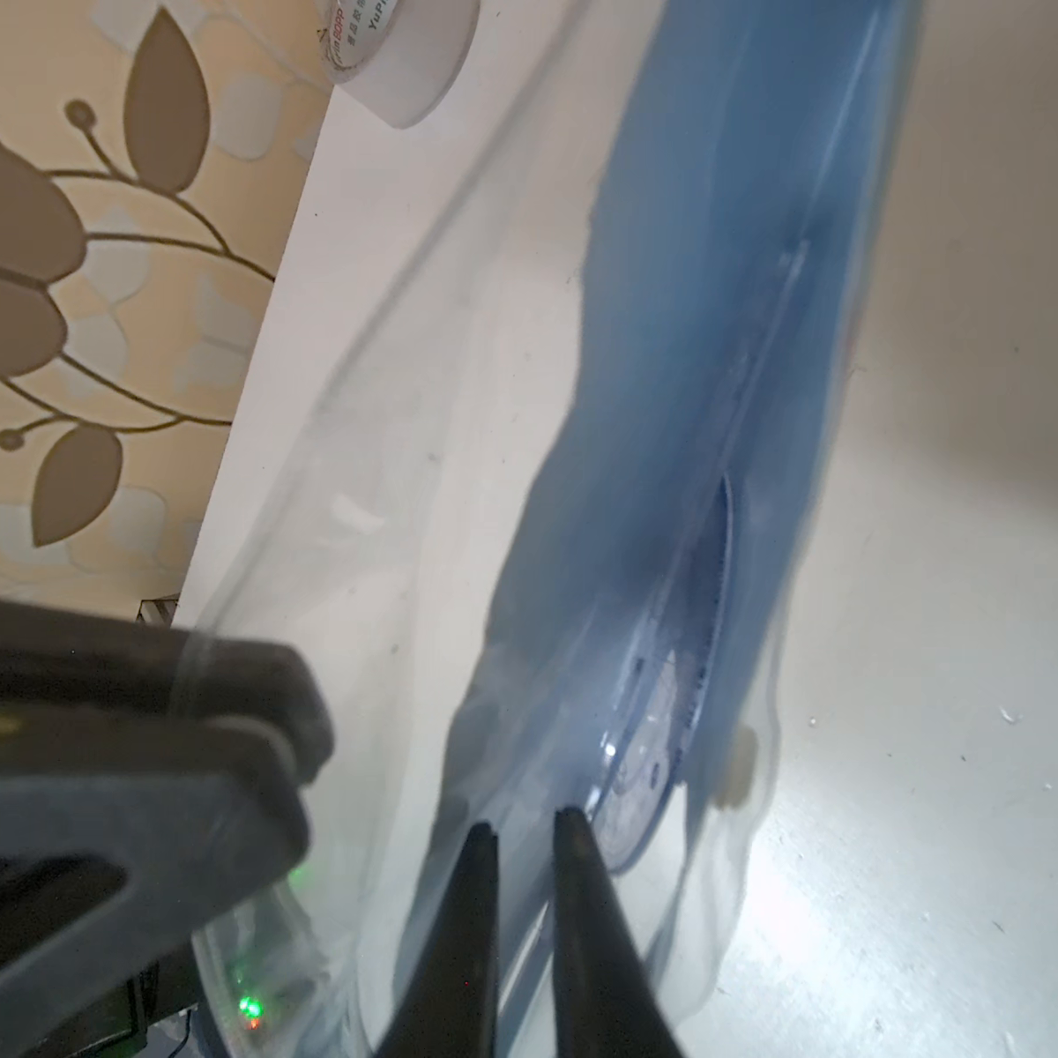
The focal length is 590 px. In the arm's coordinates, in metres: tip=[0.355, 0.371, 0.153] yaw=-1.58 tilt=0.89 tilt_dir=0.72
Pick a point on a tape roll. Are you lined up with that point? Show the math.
Tape roll: at (395, 46)
Where the gripper would land if lowered vertically: (778, 733)
Offset right in the picture ≈ -0.172 m
Offset up in the picture ≈ 0.329 m
Picture right, in the arm's axes = (cos(yaw), sin(yaw)) = (cos(-1.58), sin(-1.58)) = (-0.009, -1.000)
Picture up, in the arm's axes = (-sin(yaw), cos(yaw)) = (1.000, -0.009)
Move = offset right × picture right + offset up × picture up = -0.172 × (-0.009, -1.000) + 0.329 × (1.000, -0.009) = (0.331, 0.169) m
Goal = tip + move = (0.355, 0.371) + (0.331, 0.169) = (0.686, 0.540) m
Distance to move = √(0.331² + 0.169²) = 0.372 m
Lined up (within 0.02 m)? 0.372 ≥ 0.02, so no
